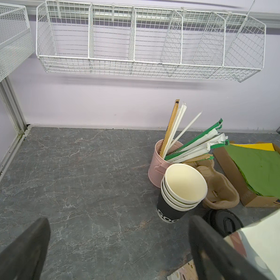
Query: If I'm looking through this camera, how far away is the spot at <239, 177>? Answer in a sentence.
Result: The estimated depth of the spot at <239, 177> from the camera is 53.2 centimeters.
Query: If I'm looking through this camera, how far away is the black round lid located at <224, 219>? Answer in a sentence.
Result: The estimated depth of the black round lid located at <224, 219> from the camera is 42.7 centimeters.
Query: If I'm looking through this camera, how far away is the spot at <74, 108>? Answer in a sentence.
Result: The estimated depth of the spot at <74, 108> from the camera is 61.3 centimeters.
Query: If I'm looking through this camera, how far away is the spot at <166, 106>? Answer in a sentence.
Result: The estimated depth of the spot at <166, 106> from the camera is 67.9 centimeters.
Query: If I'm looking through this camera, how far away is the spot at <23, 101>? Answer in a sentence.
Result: The estimated depth of the spot at <23, 101> from the camera is 55.3 centimeters.
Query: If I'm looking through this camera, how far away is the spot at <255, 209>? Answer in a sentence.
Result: The estimated depth of the spot at <255, 209> from the camera is 51.7 centimeters.
